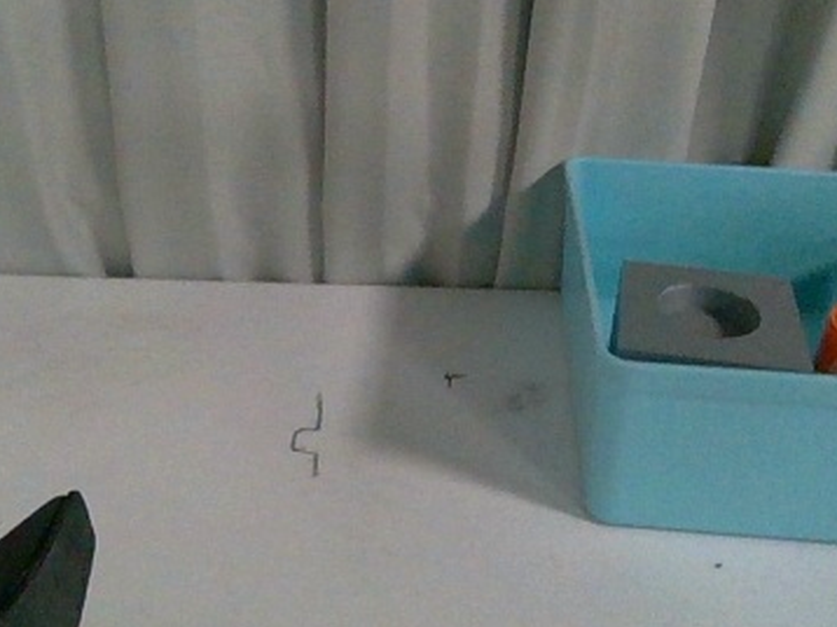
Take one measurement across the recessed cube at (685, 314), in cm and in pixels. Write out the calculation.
Actual size ≈ 9.2 cm
Edge pixels: (617, 308), (803, 327)
Size in pixels = sqrt((803 - 617)^2 + (327 - 308)^2) = 187 px
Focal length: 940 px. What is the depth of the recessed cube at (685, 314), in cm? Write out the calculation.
Distance = focal length * actual size / size in pixels = 940 * 9.2 / 187 = 46.2 cm
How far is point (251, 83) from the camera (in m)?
0.58
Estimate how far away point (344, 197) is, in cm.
62.4
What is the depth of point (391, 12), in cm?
54.4
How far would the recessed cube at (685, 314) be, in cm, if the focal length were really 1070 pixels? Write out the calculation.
Distance = focal length * actual size / size in pixels = 1070 * 9.2 / 187 = 52.6 cm
